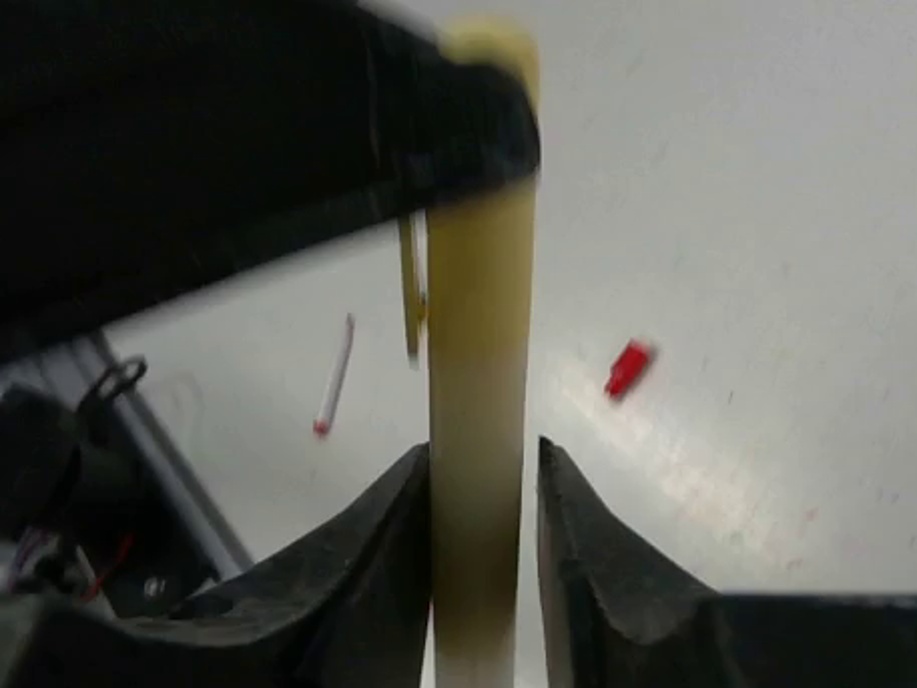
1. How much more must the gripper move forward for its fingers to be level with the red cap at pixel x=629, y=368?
21.5 centimeters
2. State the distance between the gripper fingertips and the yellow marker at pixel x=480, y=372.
4.3 centimeters
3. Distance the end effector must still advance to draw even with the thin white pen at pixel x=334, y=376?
26.4 centimeters
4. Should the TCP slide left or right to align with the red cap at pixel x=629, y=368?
Right
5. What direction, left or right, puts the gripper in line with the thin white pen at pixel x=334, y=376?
Left
